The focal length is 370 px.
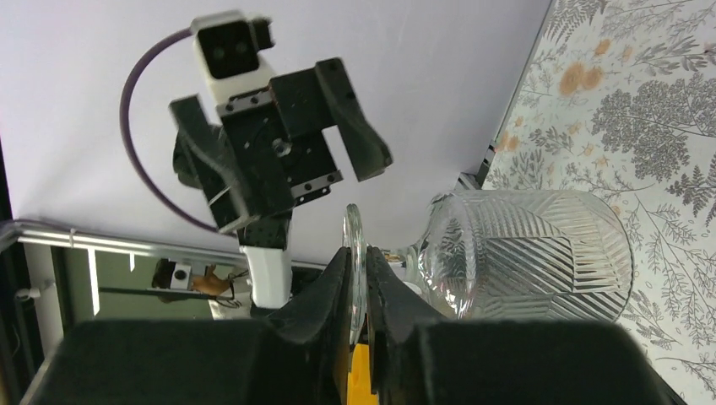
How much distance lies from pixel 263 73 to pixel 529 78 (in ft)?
1.604

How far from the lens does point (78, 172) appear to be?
0.735 m

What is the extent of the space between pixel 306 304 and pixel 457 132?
2.431 feet

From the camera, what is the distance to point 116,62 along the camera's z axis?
2.126ft

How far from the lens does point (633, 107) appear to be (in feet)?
1.334

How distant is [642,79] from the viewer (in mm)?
401

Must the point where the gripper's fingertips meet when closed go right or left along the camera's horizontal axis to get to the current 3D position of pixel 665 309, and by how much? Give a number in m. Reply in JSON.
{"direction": "right", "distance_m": 0.286}

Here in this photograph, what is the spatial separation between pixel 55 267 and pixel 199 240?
2.307 meters

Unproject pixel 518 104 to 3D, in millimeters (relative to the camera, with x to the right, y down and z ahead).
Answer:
(275, -179, 634)

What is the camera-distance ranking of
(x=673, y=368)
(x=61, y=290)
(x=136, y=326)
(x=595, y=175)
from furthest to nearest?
1. (x=61, y=290)
2. (x=595, y=175)
3. (x=673, y=368)
4. (x=136, y=326)

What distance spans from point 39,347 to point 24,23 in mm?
2994

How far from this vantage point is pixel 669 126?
1.193 ft

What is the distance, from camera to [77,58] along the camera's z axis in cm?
63.9

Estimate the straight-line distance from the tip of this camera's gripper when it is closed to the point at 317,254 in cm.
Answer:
74.7

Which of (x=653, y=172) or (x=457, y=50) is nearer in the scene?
(x=653, y=172)

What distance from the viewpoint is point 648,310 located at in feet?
1.157

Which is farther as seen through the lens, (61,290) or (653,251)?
(61,290)

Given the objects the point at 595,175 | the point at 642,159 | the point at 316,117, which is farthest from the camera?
the point at 595,175

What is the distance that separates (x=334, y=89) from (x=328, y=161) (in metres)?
0.061

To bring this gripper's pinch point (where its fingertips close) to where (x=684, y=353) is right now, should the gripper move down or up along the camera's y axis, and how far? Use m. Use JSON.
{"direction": "down", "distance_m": 0.110}

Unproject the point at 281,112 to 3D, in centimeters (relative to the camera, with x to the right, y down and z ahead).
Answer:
(-6.3, -7.5, 28.9)

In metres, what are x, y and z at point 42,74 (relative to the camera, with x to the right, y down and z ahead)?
(-0.571, -0.237, 0.647)

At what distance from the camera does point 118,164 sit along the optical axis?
0.735 metres

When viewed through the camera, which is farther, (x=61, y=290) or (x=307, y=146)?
(x=61, y=290)

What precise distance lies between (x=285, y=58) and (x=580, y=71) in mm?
482

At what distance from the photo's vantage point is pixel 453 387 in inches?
1.16

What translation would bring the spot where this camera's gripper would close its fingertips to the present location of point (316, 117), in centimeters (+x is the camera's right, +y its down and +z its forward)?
(-3.6, -9.0, 14.4)
